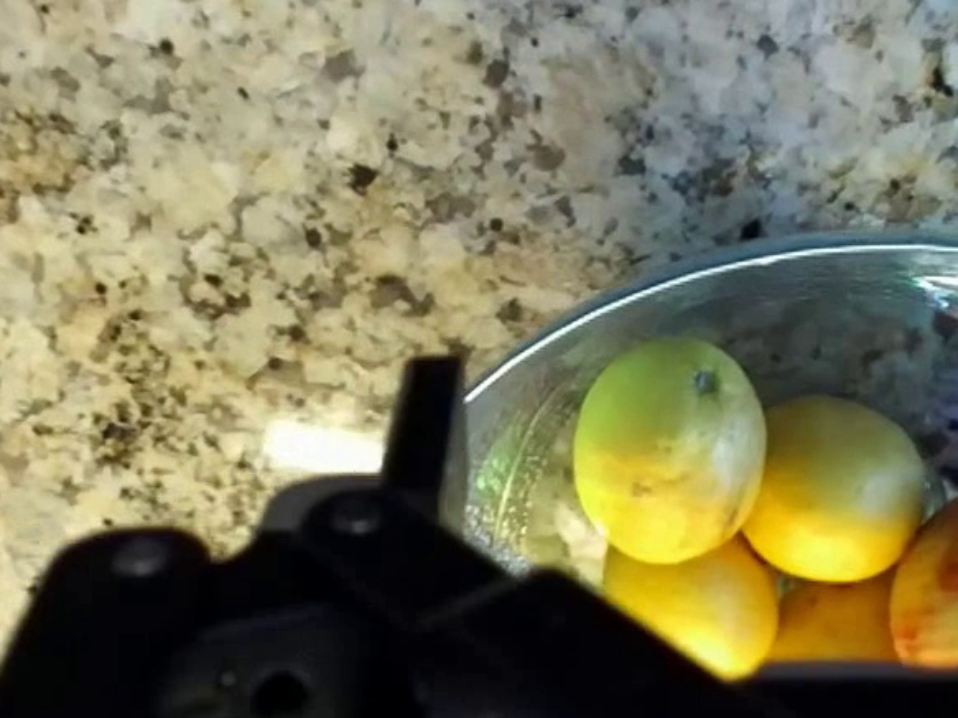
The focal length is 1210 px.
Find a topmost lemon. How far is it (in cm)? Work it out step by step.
Position in the image: (672, 414)
Opposite edges: (669, 338), (669, 562)
Size in pixels = 562 - 338 = 224 px
Physical size ≈ 6.5 cm
Distance = focal length * physical size / size in pixels = 1210 * 6.5 / 224 = 35.1 cm
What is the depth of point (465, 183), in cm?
39.1
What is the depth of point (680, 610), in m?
0.379
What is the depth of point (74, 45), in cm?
38.2
